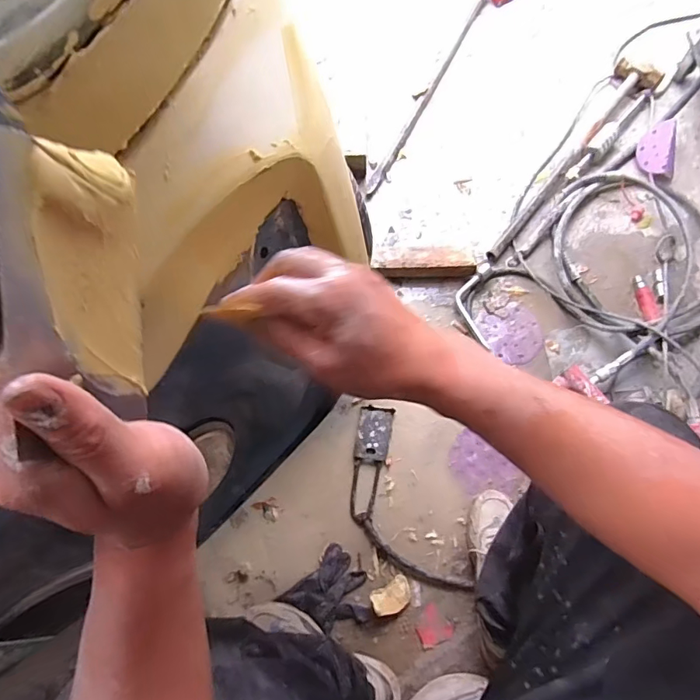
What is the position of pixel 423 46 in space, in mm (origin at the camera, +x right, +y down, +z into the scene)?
(216, -870, 1377)

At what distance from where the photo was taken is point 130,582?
0.263 meters

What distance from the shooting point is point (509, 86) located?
127.7cm

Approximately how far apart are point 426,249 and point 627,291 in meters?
0.454

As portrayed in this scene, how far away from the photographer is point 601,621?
375 millimetres

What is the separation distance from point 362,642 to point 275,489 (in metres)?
0.300

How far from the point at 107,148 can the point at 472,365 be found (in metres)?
0.284

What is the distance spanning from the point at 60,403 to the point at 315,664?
0.563m

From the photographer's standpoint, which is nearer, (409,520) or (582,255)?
(409,520)

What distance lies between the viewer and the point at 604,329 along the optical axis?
0.964 m

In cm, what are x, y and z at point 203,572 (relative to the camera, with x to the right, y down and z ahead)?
(-25.8, 40.1, 86.0)

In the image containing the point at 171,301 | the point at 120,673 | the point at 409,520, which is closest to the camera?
the point at 120,673

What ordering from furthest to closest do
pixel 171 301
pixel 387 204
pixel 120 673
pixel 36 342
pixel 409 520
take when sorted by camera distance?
pixel 387 204 > pixel 409 520 > pixel 171 301 > pixel 120 673 > pixel 36 342

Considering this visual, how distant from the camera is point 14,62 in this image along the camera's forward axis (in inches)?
10.51

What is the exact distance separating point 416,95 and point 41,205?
4.159ft

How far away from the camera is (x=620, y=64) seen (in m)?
1.259

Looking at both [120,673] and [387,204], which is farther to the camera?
[387,204]

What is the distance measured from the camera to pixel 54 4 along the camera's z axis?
0.276m

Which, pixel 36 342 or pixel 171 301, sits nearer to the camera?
pixel 36 342

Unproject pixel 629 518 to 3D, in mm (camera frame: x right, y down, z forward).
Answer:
(182, 109, 294)

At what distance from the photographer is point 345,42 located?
4.749ft

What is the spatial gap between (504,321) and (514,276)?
111 millimetres

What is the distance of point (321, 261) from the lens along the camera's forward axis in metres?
0.344
